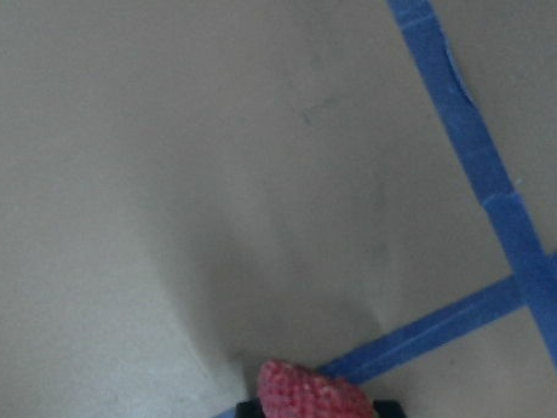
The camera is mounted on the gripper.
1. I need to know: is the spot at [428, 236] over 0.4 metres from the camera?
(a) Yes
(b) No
b
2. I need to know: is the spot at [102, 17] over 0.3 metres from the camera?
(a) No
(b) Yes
a
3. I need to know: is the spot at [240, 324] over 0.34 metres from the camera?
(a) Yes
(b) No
b
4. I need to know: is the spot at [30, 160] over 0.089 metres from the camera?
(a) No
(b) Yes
b
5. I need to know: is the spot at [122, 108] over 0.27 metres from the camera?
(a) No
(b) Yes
a
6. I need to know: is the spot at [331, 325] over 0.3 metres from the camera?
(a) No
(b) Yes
a
